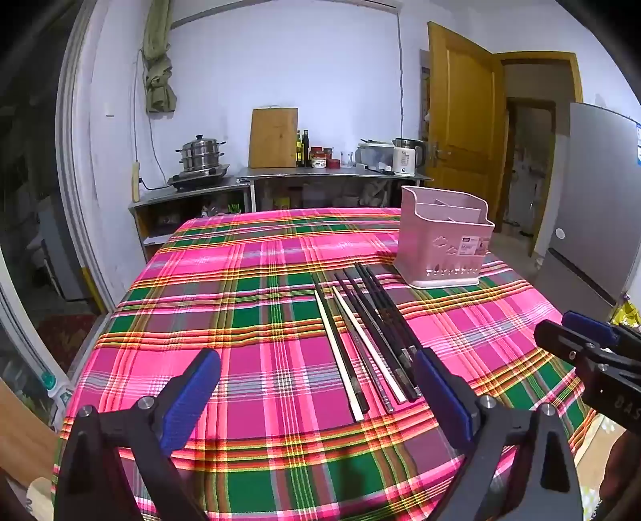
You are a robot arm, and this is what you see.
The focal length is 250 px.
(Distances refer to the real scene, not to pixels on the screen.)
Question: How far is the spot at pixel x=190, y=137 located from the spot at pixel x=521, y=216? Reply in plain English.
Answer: Approximately 4.30 metres.

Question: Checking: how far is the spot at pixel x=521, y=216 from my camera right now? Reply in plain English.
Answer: Around 2.76 metres.

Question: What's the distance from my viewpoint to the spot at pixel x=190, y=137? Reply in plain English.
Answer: Roughly 1.36 metres.

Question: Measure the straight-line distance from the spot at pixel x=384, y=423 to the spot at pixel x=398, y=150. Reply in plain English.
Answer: It's about 1.49 metres.

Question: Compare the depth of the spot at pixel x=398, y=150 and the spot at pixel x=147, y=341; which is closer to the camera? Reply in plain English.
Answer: The spot at pixel x=147, y=341, by the look of it.

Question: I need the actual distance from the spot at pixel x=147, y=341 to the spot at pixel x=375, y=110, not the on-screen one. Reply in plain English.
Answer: The distance is about 1.94 metres.

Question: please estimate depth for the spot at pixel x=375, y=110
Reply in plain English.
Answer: Roughly 1.48 metres.

